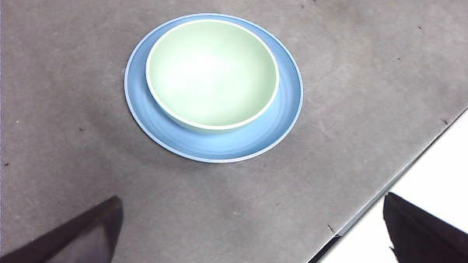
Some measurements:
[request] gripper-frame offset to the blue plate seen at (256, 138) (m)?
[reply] Right: 0.001 m, down: 0.086 m, forward: 0.255 m.
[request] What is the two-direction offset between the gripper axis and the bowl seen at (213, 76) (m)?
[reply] Left: 0.051 m, down: 0.029 m.
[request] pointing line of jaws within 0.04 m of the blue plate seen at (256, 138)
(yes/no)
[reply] No.
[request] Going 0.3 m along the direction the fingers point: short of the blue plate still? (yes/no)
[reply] No.
